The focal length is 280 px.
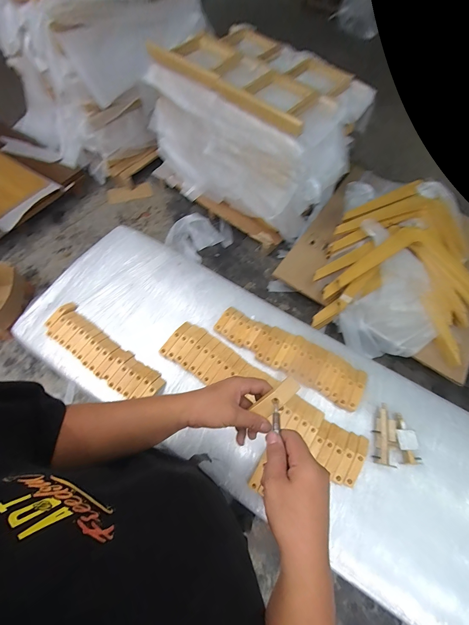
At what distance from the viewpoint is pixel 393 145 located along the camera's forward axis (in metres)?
1.917

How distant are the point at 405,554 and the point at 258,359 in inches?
22.23

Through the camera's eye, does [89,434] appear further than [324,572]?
Yes

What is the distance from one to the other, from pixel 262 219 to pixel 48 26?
132.1 centimetres

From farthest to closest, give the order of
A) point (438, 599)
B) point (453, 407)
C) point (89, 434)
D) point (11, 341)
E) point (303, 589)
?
1. point (11, 341)
2. point (453, 407)
3. point (438, 599)
4. point (89, 434)
5. point (303, 589)

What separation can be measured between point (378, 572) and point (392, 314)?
1.162 m

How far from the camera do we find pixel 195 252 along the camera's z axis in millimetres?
1844

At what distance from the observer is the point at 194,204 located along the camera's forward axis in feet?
6.409

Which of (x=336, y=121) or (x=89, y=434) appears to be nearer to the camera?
(x=89, y=434)

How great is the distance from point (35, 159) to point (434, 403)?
281.1cm

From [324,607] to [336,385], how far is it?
53.3 centimetres

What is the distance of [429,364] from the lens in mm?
1465

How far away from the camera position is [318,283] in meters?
1.564

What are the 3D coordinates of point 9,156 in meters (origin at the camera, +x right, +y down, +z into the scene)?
(-1.717, -1.192, 2.107)

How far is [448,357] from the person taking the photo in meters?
1.410

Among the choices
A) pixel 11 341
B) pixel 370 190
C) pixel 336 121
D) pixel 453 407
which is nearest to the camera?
pixel 453 407

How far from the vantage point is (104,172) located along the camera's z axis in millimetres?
2001

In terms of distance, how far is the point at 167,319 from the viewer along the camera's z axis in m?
0.864

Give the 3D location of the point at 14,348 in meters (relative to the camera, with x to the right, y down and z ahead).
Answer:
(-1.242, 0.201, 1.560)

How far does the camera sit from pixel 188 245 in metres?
1.855

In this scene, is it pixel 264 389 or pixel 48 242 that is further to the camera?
pixel 48 242

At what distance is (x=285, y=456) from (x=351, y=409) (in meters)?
0.474

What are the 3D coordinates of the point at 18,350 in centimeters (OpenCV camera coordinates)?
(-121.7, 21.5, 156.0)
